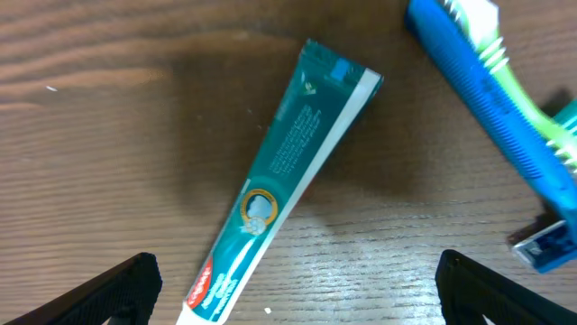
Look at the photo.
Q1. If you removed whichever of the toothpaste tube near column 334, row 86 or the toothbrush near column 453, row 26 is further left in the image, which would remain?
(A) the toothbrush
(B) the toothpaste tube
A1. A

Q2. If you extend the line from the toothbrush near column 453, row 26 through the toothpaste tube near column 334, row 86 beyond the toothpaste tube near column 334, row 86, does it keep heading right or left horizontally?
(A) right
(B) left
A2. B

